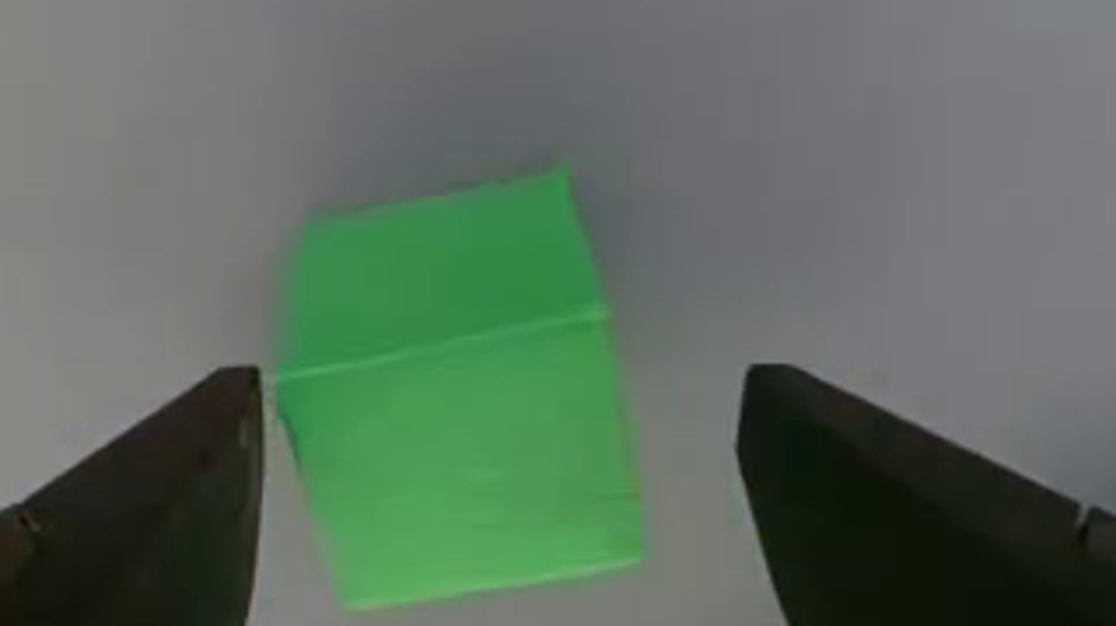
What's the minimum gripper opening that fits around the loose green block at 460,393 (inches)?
1.2 in
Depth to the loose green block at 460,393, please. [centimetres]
10.2 cm
